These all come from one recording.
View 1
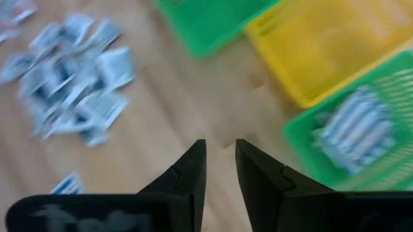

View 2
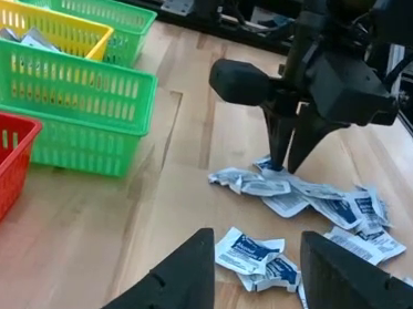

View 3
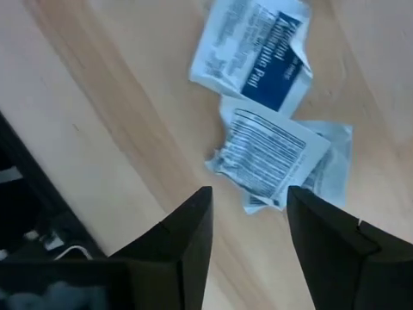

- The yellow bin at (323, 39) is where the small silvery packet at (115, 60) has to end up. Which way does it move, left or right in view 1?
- Right
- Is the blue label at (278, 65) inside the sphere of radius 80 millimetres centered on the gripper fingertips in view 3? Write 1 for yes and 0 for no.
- 1
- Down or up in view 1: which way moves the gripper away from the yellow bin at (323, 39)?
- Down
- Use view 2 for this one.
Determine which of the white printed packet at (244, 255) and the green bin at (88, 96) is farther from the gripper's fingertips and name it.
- The green bin
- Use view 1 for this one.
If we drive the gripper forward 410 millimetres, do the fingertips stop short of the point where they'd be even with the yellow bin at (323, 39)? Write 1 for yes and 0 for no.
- 0
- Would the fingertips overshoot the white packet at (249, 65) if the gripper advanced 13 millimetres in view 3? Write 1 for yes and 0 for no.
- 0
